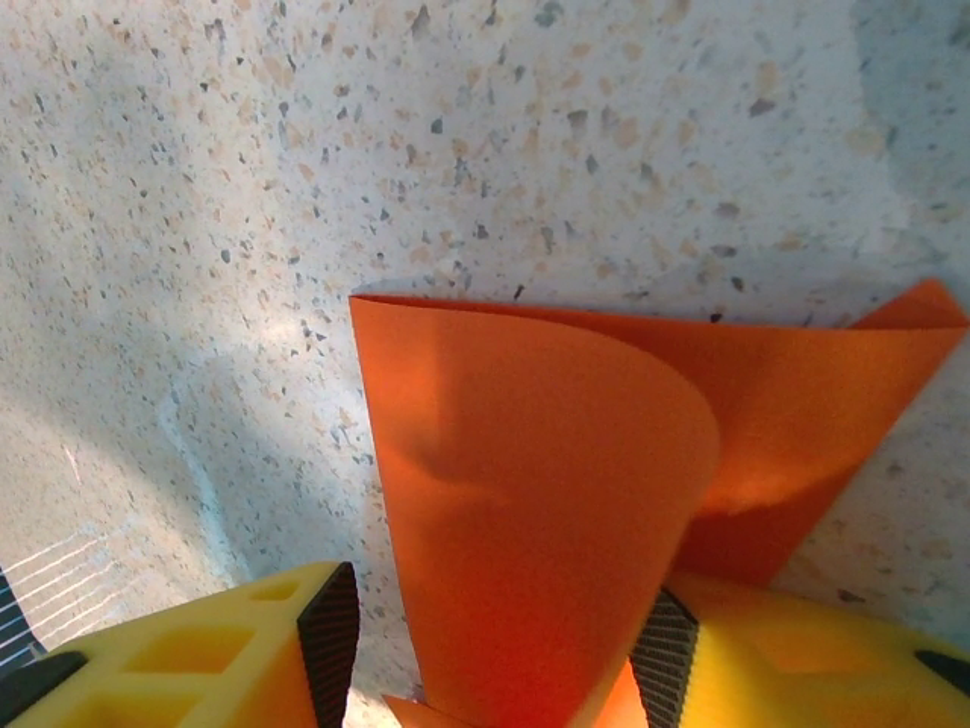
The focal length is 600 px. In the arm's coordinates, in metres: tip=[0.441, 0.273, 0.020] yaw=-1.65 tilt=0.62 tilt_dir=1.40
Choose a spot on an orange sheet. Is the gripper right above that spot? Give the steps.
Orange sheet: at (553, 443)
Going straight down, the gripper lands at: (521, 564)
Gap right in the picture ≈ 0.006 m
Gap up in the picture ≈ 0.026 m
Picture right, in the arm's axes = (cos(yaw), sin(yaw)) = (cos(-1.65), sin(-1.65)) = (-0.079, -0.997)
Picture up, in the arm's axes = (-sin(yaw), cos(yaw)) = (0.997, -0.079)
Move = gap right * picture right + gap up * picture up = 0.006 * (-0.079, -0.997) + 0.026 * (0.997, -0.079) = (0.025, -0.008) m
New position = tip + move = (0.441, 0.273) + (0.025, -0.008) = (0.466, 0.265) m
Distance to move = sqrt(0.025^2 + (-0.008)^2) = 0.026 m
Lined up (within 0.02 m)? 0.026 >= 0.02, so no
